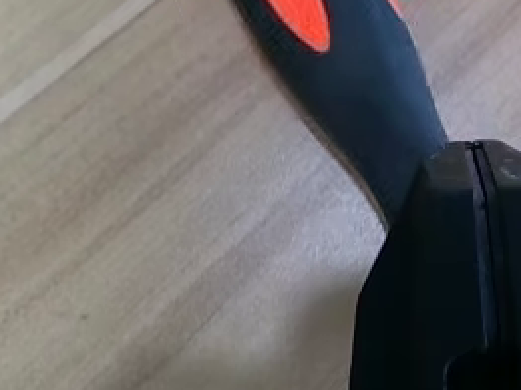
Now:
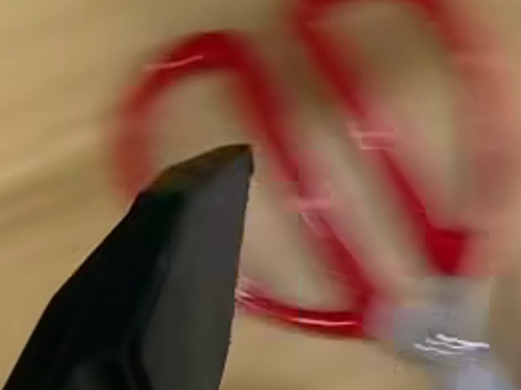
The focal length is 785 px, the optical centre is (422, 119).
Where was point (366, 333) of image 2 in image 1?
out of view
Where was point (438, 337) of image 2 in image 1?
out of view
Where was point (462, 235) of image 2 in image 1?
out of view
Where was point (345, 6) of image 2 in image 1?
out of view
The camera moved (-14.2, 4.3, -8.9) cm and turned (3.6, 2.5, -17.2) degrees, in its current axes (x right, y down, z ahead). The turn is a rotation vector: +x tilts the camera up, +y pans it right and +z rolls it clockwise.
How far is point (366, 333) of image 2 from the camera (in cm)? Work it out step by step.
In image 1: out of view, so can't triangulate
Depth ≈ 18.7 cm
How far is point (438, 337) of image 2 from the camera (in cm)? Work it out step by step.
In image 1: out of view, so can't triangulate
Depth ≈ 18.9 cm
